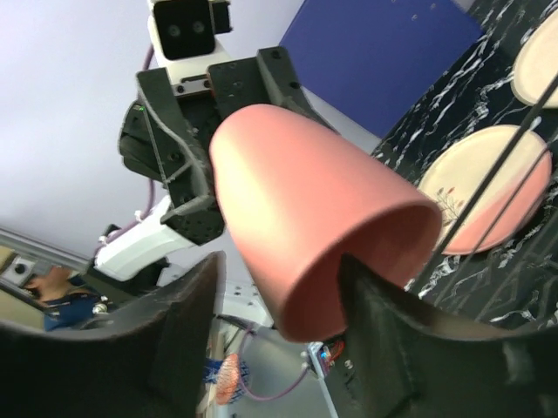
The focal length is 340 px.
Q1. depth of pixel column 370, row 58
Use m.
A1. That's 0.682 m.

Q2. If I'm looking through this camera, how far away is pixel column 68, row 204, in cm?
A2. 74.8 cm or so.

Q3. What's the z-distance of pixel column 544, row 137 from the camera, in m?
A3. 0.451 m, roughly.

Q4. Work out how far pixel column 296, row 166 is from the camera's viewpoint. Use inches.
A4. I'd estimate 4.9 in.

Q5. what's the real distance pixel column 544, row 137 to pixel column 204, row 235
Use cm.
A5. Roughly 46.1 cm in a straight line.

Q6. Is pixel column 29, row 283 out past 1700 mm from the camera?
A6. No.

